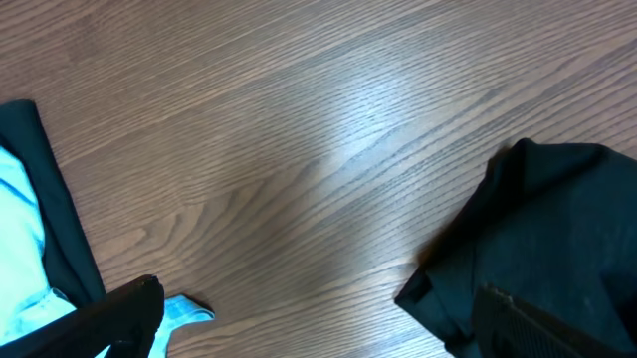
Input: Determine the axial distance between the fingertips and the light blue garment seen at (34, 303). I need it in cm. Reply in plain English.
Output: For the fingertips to be even with the light blue garment seen at (34, 303), the arm must advance 14.9 centimetres.
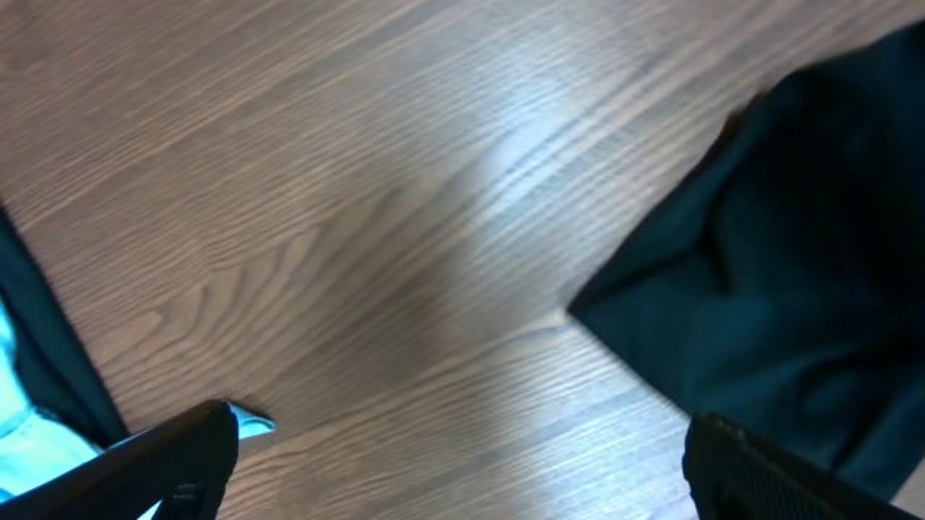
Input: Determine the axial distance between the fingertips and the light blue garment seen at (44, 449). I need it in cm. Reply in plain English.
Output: For the fingertips to be even with the light blue garment seen at (44, 449), the arm must advance 14.9 centimetres.
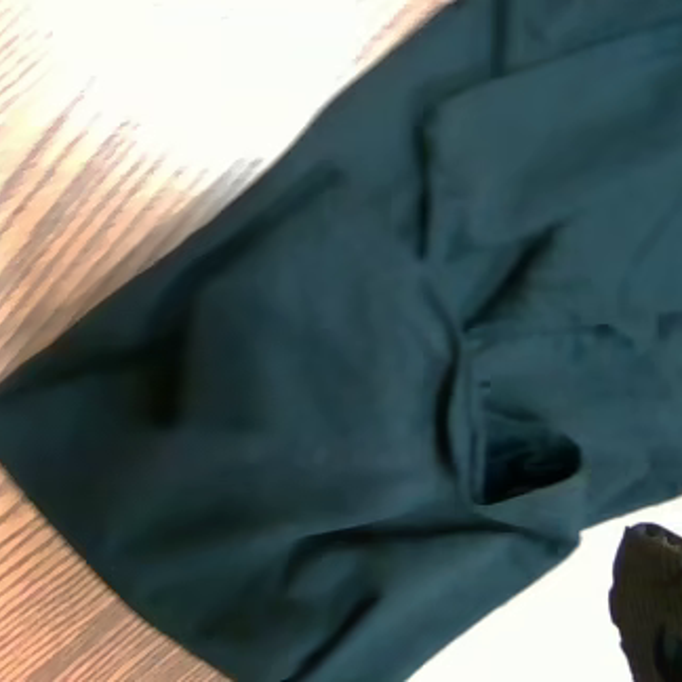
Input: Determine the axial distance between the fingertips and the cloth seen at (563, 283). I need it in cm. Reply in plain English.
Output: For the fingertips to be even with the cloth seen at (563, 283), the arm must advance 21.7 centimetres.
